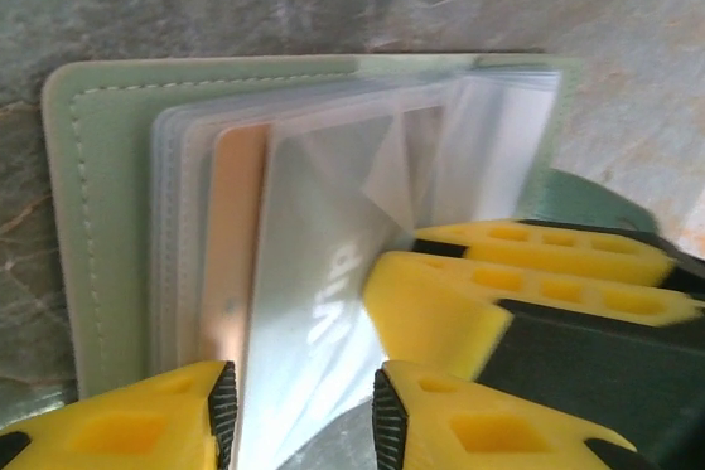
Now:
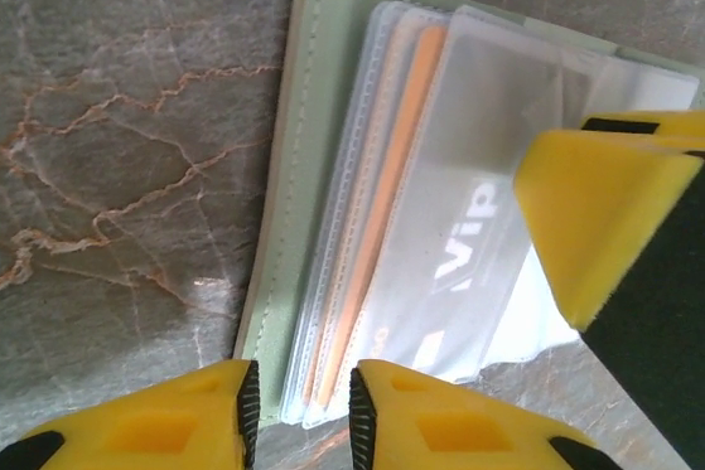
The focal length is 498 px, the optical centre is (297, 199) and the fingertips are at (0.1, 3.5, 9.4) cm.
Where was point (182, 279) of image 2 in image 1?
[16, 359]
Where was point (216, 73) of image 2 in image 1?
out of view
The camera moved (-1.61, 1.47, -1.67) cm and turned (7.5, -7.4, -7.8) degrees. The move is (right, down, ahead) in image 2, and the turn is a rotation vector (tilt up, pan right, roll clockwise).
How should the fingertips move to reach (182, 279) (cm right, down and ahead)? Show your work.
Same point in image 1: (16, 359)
Lens distortion: small
Without the rotation = (16, 359) rotated by (-7.5, 7.4, 7.8) degrees = (62, 386)
Shift in x = 62 − 182 = -120 px
Pixels from centre = 62 − 297 = -235 px
Depth = (focal length × move right − pixels from centre × move ahead) / shift = (498 × (-1.61) − (-235) × (-1.67)) / (-120) = (-801.78 − 392.45) / (-120) = -1194.23 / (-120) = 10.0 cm
Right of the camera = (x − centre x) × depth / focal length = (182 − 297) × 10.0 / 498 = -2.3 cm
Down from the camera = (y − centre y) × depth / focal length = (279 − 199) × 10.0 / 498 = 1.6 cm
Offset = (right, down, depth) − fingertips = (-2.3, 1.6, 10.0) − (0.1, 3.5, 9.4) = (-2.4, -1.9, 0.6) cm
Between the fingers? maybe
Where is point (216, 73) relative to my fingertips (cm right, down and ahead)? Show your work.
Same point in image 1: out of view, so can't triangulate
Depth by eye ≈ 8.4 cm
Right of the camera = (x − centre x) × depth / focal length = (216 − 297) × 8.4 / 498 = -1.4 cm
Down from the camera = (y − centre y) × depth / focal length = (73 − 199) × 8.4 / 498 = -2.1 cm
Offset = (right, down, depth) − fingertips = (-1.4, -2.1, 8.4) − (0.1, 3.5, 9.4) = (-1.5, -5.6, -1.0) cm
Between the fingers? no
